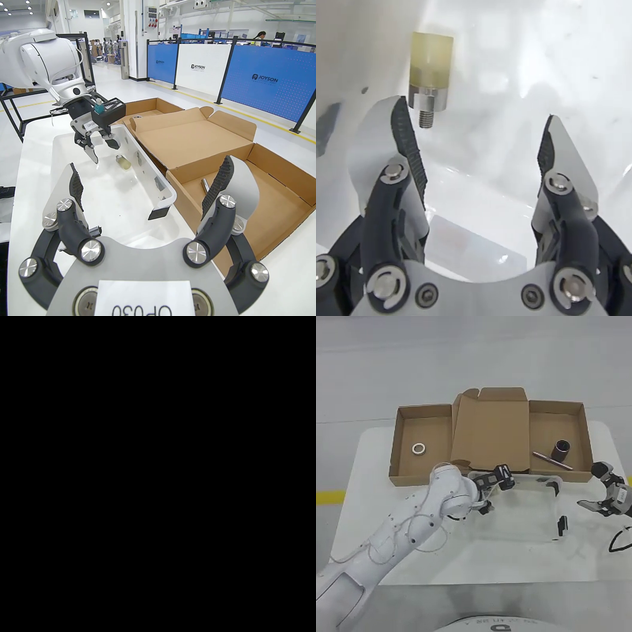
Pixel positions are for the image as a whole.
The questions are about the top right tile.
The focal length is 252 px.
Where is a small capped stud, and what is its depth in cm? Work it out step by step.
Location: (430, 70)
Opposite edges: (424, 128), (433, 33)
Size in the image = sqrt((433 - 424)**2 + (128 - 33)**2) = 95 px
Real size ~ 5.8 cm
Depth = focal length * real size / size in the image = 252 * 5.8 / 95 = 15.4 cm
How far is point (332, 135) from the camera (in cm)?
12.6
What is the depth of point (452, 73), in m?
0.164
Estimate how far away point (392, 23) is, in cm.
13.2
